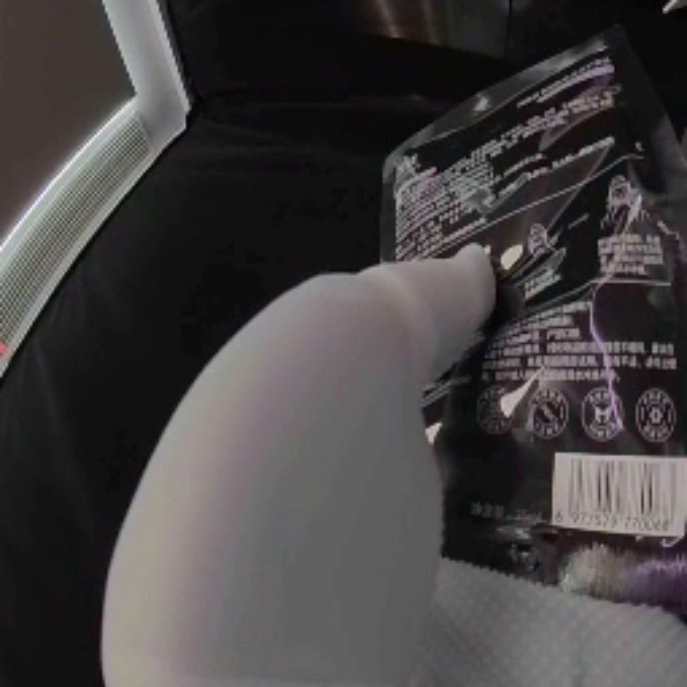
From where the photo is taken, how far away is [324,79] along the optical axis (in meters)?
1.124

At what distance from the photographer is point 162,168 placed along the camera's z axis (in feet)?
4.216

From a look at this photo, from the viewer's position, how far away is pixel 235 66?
3.958ft

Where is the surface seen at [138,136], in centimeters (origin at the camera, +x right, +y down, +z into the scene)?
(-81.4, -64.9, 124.2)

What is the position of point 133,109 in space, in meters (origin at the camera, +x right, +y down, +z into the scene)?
(-0.819, -0.717, 1.184)

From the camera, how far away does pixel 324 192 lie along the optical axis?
39.75 inches

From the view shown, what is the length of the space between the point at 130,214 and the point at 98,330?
0.428 metres

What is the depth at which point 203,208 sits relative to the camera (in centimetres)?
108.9

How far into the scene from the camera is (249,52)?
1150mm

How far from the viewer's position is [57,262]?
1075 mm

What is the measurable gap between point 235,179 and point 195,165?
0.234 meters

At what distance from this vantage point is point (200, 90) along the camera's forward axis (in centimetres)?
133.6

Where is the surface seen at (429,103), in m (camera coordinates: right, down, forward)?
(0.262, -0.610, 1.040)

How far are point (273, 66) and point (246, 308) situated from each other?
0.784m

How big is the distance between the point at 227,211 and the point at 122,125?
24.01 inches

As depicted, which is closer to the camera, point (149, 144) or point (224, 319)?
point (224, 319)

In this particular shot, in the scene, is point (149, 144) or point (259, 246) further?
point (149, 144)

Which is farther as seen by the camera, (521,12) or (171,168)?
(171,168)

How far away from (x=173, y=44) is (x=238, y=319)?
1.079 meters

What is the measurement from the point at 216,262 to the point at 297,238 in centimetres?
22.8

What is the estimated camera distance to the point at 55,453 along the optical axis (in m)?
0.754
